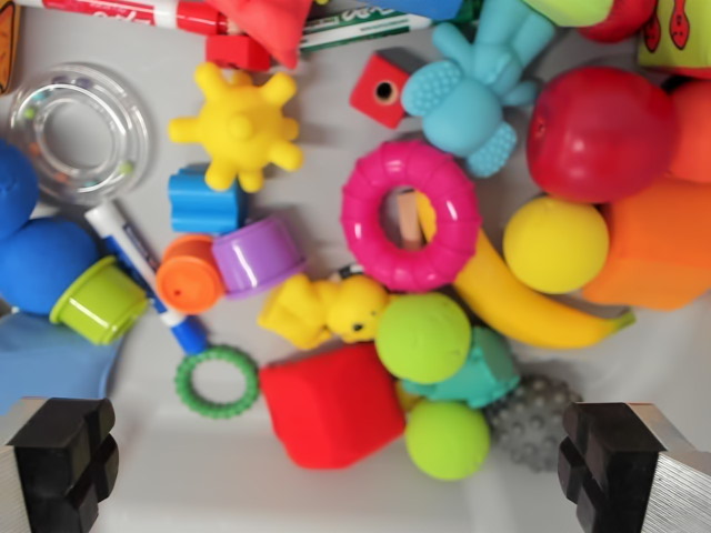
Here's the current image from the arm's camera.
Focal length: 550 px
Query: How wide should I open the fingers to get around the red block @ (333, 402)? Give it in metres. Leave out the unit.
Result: 0.097
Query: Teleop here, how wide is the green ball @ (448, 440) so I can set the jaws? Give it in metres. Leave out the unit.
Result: 0.062
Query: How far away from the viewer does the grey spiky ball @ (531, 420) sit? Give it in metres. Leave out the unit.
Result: 0.373
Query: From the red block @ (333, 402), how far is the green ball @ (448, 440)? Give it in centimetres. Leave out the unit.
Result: 8.5
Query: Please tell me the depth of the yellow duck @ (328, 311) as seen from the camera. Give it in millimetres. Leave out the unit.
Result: 377
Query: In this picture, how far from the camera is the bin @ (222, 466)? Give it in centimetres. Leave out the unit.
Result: 41.8
